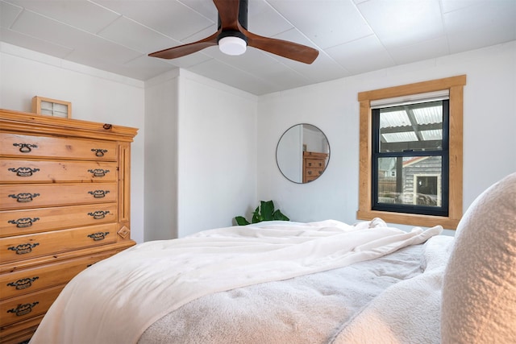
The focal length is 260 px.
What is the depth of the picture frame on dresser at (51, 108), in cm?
238.8
